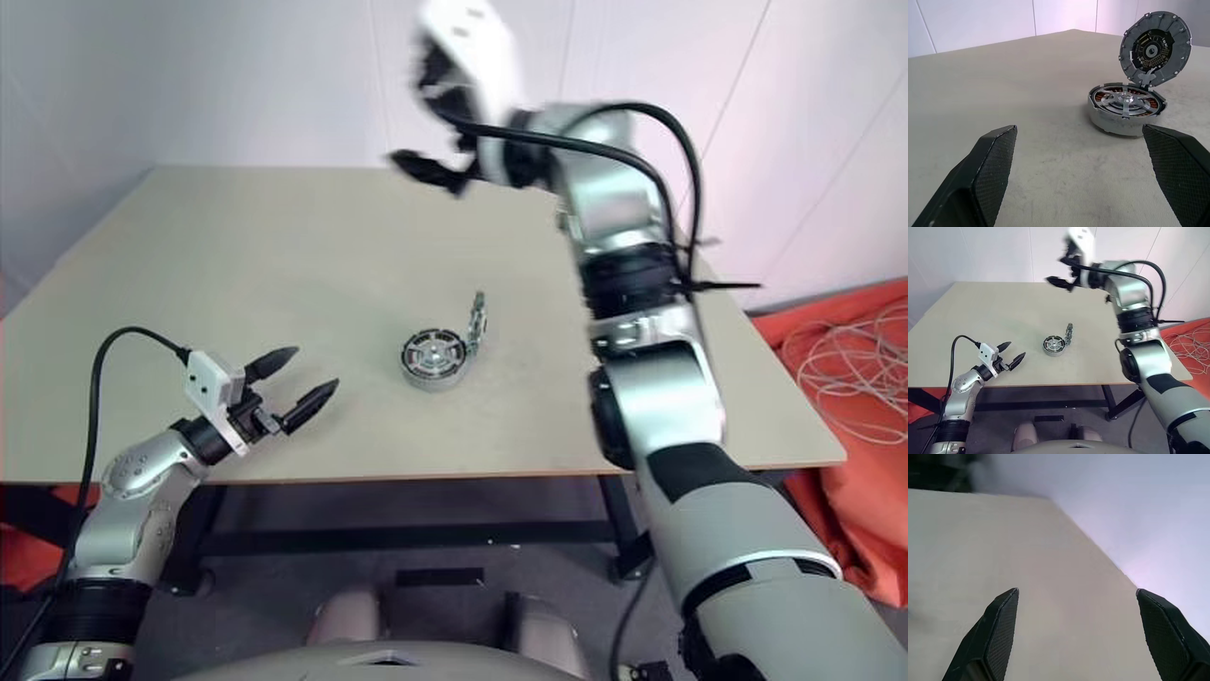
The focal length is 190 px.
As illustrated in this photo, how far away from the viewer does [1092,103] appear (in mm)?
212

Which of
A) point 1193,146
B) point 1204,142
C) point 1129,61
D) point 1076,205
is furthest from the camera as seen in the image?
point 1129,61

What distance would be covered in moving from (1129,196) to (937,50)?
682 mm

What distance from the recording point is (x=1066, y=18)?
0.837 m

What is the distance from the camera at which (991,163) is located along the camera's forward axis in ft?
0.227

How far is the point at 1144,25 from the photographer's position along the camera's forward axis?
214 millimetres

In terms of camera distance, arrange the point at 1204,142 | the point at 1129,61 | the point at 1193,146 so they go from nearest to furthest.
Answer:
the point at 1193,146, the point at 1204,142, the point at 1129,61

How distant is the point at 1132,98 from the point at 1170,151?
5.82 inches

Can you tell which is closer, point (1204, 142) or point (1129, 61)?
point (1204, 142)

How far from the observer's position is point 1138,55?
233mm

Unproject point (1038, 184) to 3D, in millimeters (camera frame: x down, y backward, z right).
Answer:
(57, -152, -17)

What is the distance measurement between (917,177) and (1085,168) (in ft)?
0.495

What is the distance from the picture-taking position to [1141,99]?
220 mm

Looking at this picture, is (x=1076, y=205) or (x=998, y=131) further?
(x=1076, y=205)

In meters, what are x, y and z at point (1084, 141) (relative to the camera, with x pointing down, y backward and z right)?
(0.028, -0.194, 0.026)

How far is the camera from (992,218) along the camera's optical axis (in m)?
0.068

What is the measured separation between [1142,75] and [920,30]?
63.2cm

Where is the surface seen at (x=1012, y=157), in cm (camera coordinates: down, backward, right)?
(2.2, -9.6, -2.4)

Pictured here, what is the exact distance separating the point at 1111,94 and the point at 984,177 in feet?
0.639

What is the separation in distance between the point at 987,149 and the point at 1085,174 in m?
0.108

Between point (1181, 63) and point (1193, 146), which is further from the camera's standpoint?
point (1181, 63)

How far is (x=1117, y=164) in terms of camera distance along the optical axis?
16.5 centimetres

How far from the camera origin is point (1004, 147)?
8.5 cm
